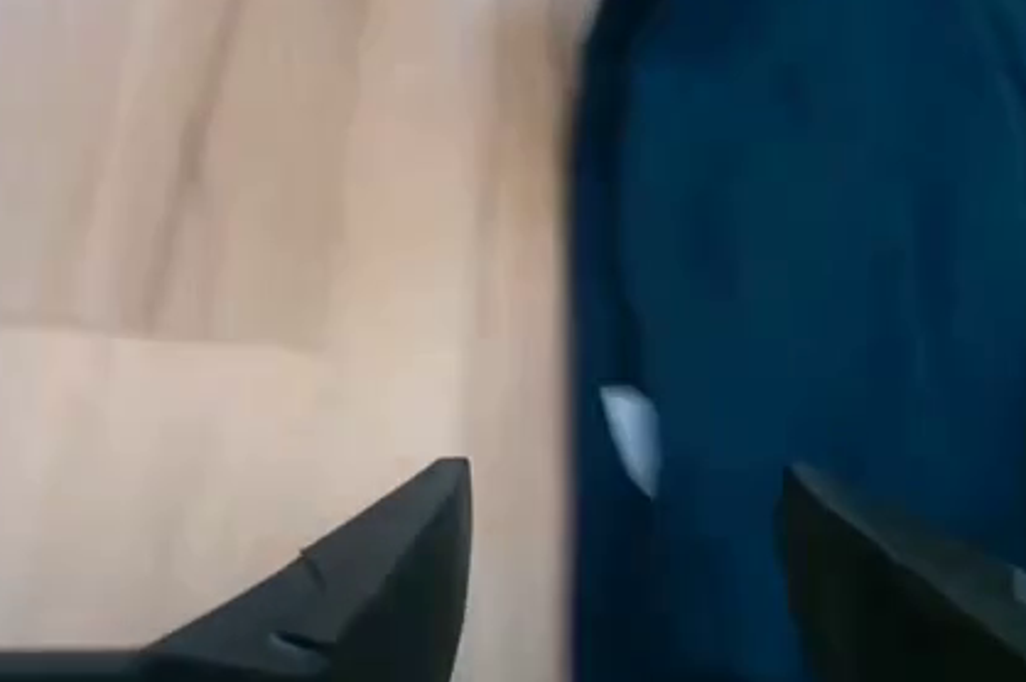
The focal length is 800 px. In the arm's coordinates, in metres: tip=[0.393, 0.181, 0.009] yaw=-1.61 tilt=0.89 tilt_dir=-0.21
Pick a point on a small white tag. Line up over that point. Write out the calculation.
Small white tag: at (624, 437)
Spot straight below the gripper: (606, 521)
Gap right in the picture ~ 0.003 m
Gap up in the picture ~ 0.013 m
Picture right, in the arm's axes = (cos(yaw), sin(yaw)) = (cos(-1.61), sin(-1.61)) = (-0.039, -0.999)
Picture up, in the arm's axes = (-sin(yaw), cos(yaw)) = (0.999, -0.039)
Move = gap right * picture right + gap up * picture up = 0.003 * (-0.039, -0.999) + 0.013 * (0.999, -0.039) = (0.013, -0.004) m
New position = tip + move = (0.393, 0.181) + (0.013, -0.004) = (0.406, 0.177) m
Length of the move = sqrt(0.013**2 + (-0.004)**2) = 0.014 m
Already lined up (within 0.02 m)? 0.014 < 0.02, so yes
